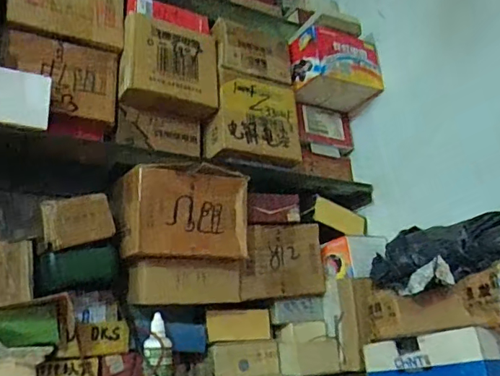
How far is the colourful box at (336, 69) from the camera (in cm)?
88.6
